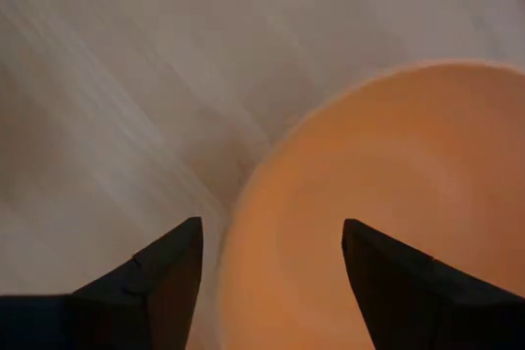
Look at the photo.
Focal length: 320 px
Prompt: From the wrist camera, does the orange bowl at (392, 195) show up left or right of the gripper?
1: right
2: left
Response: 1: right

Prompt: The orange bowl at (392, 195): still ahead of the fingertips after they advance 20 centimeters in the direction they face?
1: No
2: Yes
Response: 1: No

